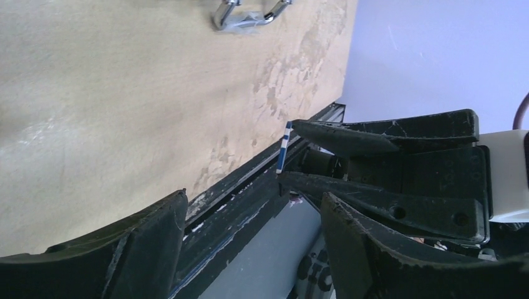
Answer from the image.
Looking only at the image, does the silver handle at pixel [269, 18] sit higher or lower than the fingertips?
higher

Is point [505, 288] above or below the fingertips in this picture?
below

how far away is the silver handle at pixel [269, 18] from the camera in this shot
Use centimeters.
32.0 centimetres

